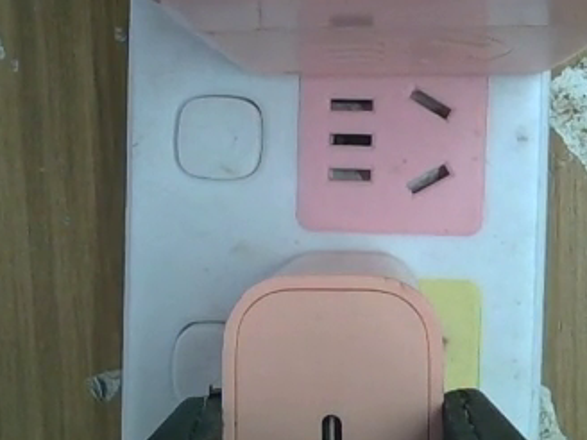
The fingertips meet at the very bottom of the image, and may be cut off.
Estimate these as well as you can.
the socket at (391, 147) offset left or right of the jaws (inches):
right by 0.4
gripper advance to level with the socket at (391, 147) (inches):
1.8
